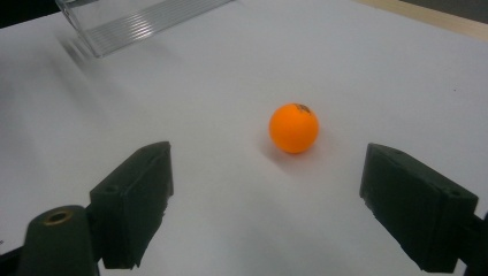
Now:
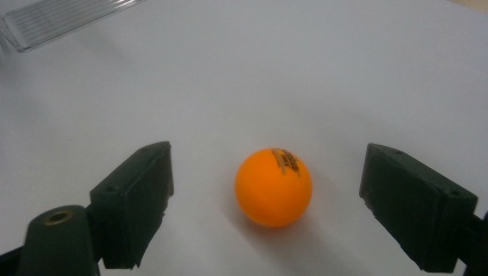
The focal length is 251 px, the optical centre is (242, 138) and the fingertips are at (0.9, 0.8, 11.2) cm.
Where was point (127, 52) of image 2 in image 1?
[177, 56]
